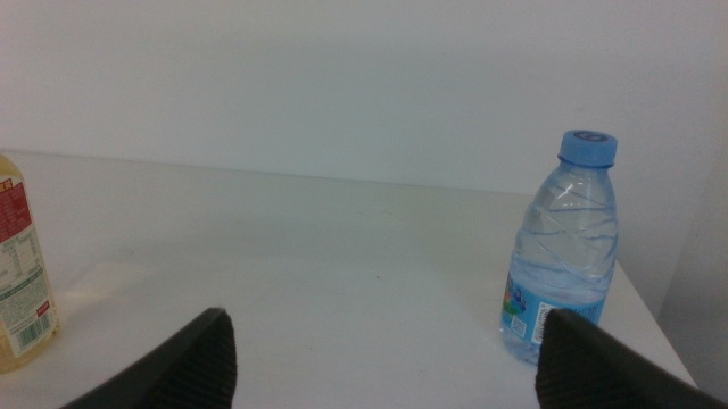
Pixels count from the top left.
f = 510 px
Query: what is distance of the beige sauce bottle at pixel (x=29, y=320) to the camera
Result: The camera is 13.3 inches from the beige sauce bottle at pixel (x=29, y=320).
